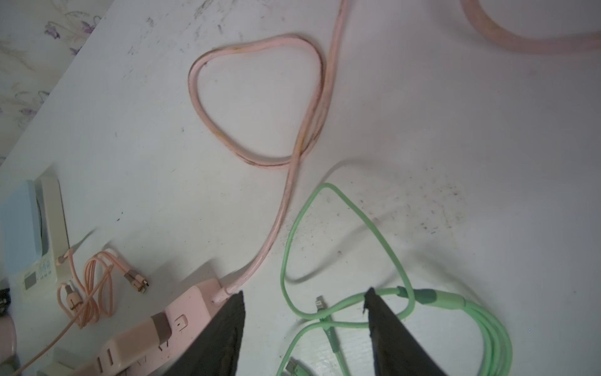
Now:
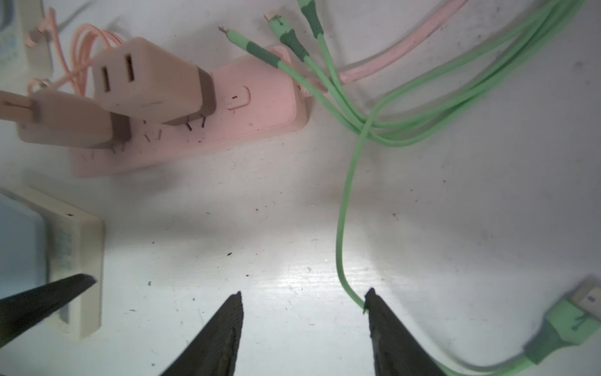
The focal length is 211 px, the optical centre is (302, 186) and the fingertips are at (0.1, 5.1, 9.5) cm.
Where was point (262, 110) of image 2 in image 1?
[195, 326]
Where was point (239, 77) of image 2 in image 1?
[179, 309]
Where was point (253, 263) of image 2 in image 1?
out of view
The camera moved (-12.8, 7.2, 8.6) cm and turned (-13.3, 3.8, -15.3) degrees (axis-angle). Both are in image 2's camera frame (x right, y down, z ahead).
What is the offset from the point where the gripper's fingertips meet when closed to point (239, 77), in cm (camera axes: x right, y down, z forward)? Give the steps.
In image 1: (179, 309)
Lens distortion: small, but non-square pixels can throw off triangulation
Estimated depth ≈ 13.4 cm
Right of the camera ≈ -4.0 cm
Down from the camera ≈ -6.5 cm
From the fingertips = (right, down, depth) - fingertips = (-4.0, -6.5, 13.4) - (0.1, 5.1, 9.5) = (-4.1, -11.6, 3.9) cm
Would closing now pinch that exact spot? no
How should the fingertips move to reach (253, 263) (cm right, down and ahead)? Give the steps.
In image 1: out of view, so can't triangulate
Estimated depth ≈ 17.4 cm
Right of the camera ≈ -4.0 cm
Down from the camera ≈ 5.9 cm
From the fingertips = (right, down, depth) - fingertips = (-4.0, 5.9, 17.4) - (0.1, 5.1, 9.5) = (-4.1, 0.8, 7.9) cm
Would closing now pinch that exact spot? no
